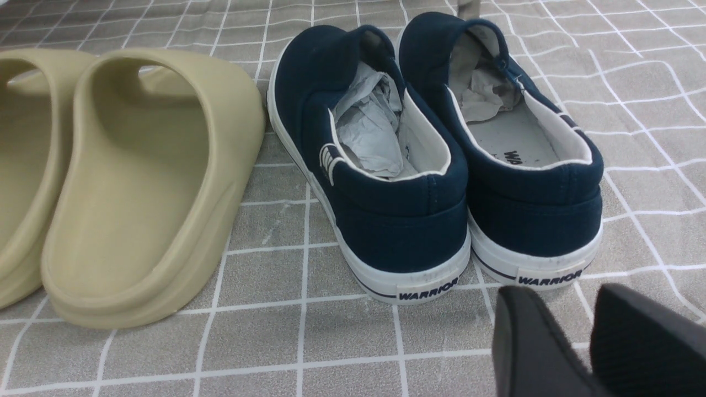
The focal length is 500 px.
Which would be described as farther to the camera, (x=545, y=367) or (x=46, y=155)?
(x=46, y=155)

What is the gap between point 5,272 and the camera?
0.271m

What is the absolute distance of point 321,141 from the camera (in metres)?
0.282

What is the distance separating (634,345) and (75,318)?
0.841 feet

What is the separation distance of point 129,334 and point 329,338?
10.7 cm

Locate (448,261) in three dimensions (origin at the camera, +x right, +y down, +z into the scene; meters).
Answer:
(0.048, 0.030, 0.251)

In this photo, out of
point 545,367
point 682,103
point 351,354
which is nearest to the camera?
point 545,367

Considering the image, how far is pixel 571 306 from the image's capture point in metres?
0.261

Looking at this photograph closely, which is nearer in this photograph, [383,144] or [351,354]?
[351,354]

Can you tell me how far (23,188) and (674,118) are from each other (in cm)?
46.1

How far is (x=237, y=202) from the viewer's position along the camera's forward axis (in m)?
0.326

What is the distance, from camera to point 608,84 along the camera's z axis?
0.408 meters

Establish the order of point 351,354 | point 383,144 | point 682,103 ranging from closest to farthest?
point 351,354
point 383,144
point 682,103

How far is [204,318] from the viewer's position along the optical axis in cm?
27.1

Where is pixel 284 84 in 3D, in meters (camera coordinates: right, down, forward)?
(-0.049, -0.085, 0.358)

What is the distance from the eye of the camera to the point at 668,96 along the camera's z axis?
391mm

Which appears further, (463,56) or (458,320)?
(463,56)

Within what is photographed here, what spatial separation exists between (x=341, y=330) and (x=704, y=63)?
0.390 m

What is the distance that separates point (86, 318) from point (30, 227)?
0.220ft

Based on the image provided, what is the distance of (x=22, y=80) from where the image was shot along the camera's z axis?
1.171 feet

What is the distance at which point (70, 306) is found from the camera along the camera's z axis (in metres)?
0.254

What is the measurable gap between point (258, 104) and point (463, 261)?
0.210 metres

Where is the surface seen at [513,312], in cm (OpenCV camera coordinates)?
(3.3, 2.2, 10.2)
